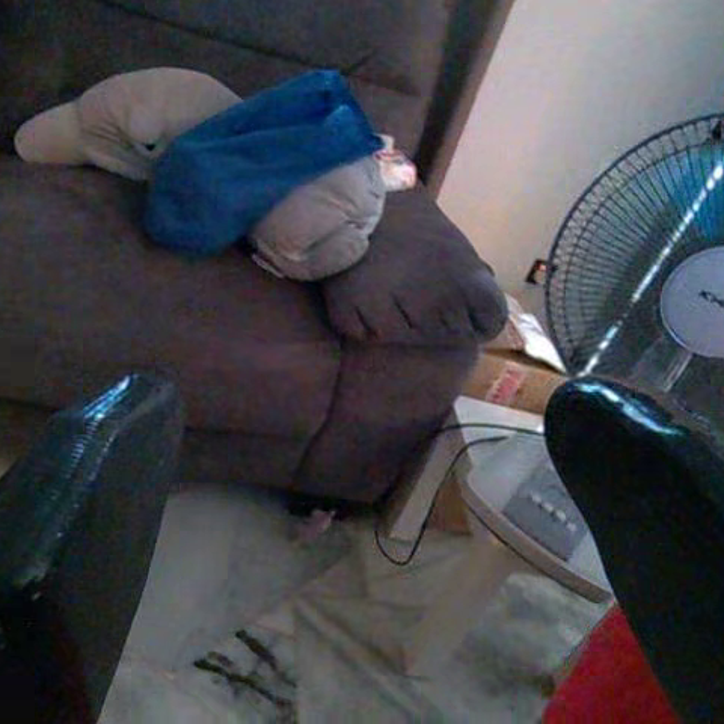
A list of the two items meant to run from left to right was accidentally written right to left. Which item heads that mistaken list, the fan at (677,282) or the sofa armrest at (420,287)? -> The fan
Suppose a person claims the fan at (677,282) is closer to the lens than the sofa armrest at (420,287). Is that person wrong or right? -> Right
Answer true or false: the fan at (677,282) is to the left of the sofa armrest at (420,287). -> False
